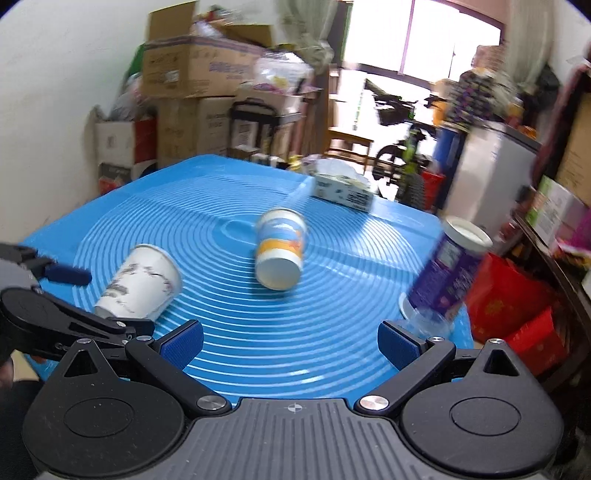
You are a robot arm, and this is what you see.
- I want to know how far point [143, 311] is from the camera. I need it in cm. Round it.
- roughly 21 cm
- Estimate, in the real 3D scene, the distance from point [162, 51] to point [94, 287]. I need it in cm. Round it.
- roughly 90 cm
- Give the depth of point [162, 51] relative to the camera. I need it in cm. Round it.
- roughly 68 cm
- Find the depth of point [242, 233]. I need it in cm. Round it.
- roughly 42 cm
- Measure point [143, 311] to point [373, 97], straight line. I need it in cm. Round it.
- roughly 147 cm
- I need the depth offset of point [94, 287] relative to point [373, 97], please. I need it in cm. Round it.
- roughly -97 cm
